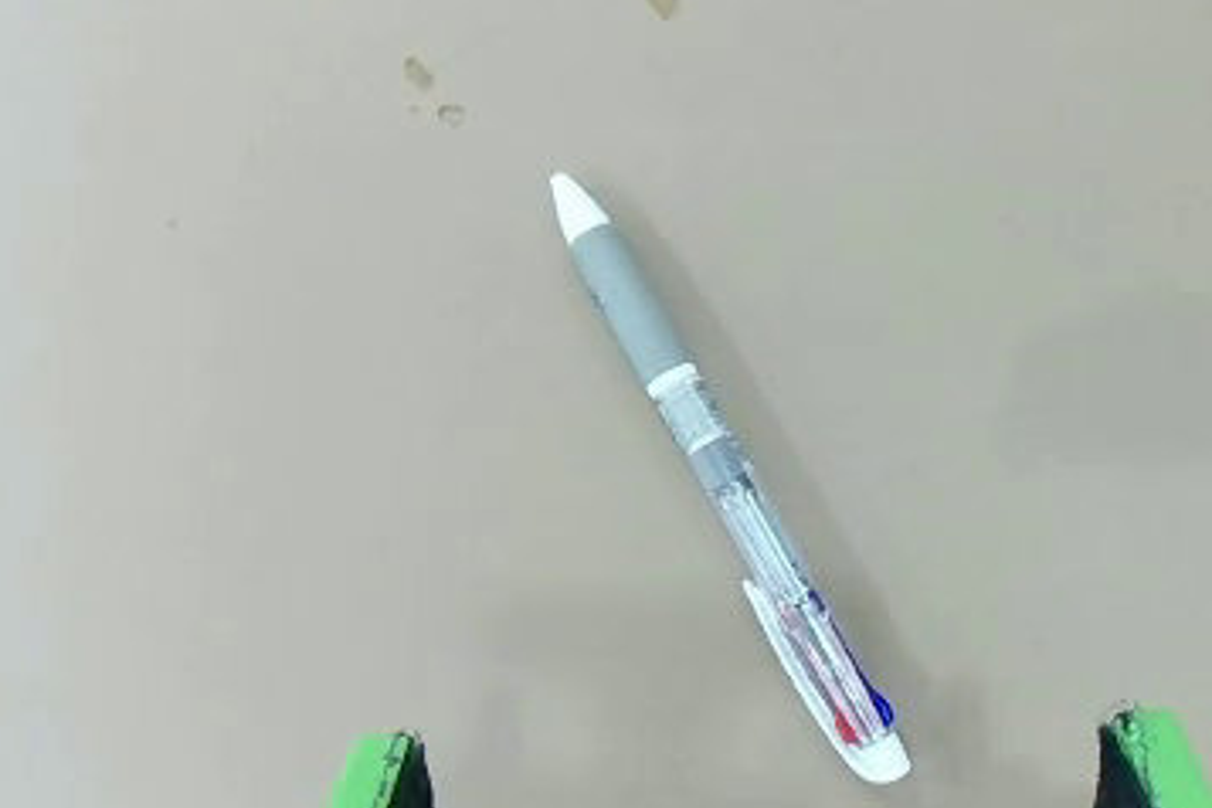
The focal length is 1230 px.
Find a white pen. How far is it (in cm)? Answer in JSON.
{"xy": [721, 476], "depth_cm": 24.2}
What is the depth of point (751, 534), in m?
0.24
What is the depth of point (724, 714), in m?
0.24
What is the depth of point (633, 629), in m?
0.25
